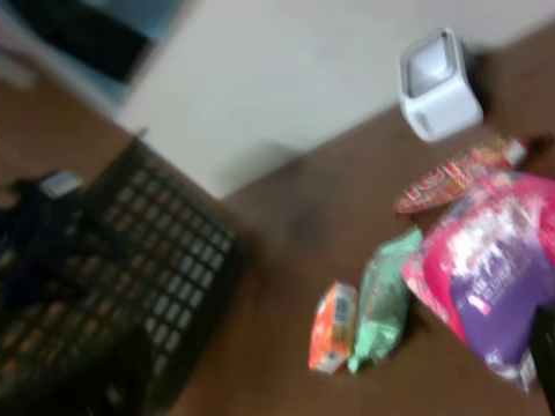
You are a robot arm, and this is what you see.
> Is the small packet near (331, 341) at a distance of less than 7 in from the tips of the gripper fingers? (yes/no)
no
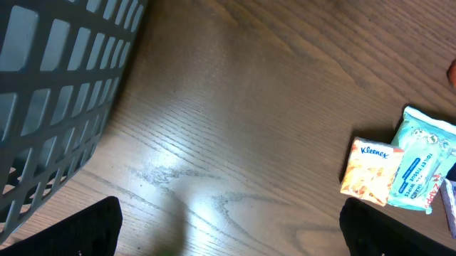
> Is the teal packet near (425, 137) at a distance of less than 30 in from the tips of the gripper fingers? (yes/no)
yes
